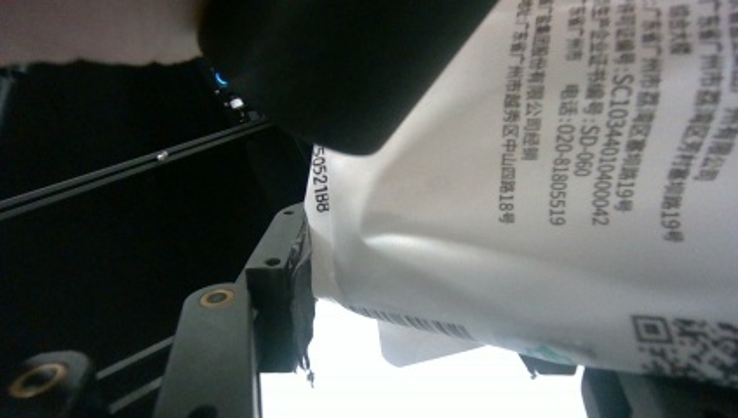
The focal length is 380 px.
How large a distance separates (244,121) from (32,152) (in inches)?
19.87

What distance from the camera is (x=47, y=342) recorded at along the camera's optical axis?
0.748 m

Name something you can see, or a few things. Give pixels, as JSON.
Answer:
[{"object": "white pouch", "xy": [538, 201]}]

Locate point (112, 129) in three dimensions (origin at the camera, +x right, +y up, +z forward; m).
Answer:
(-0.604, 0.186, 0.887)

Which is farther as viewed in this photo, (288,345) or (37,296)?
(37,296)

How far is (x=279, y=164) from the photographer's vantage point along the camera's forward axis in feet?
3.874

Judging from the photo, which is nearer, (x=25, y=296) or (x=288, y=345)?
(x=288, y=345)

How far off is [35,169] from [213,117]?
1.386 feet

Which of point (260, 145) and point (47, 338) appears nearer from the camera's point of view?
point (47, 338)

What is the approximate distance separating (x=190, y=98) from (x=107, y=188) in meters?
0.331

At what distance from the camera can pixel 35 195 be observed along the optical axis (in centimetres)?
76.8

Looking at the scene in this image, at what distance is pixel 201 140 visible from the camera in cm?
102.6

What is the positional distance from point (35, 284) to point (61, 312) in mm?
73

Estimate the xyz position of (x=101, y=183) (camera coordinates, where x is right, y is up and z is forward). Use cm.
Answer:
(-60.3, 5.6, 85.0)

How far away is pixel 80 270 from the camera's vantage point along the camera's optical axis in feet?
2.620

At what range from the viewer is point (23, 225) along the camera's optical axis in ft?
2.461

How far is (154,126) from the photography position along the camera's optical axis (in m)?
0.954

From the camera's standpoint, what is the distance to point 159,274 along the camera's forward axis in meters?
0.896
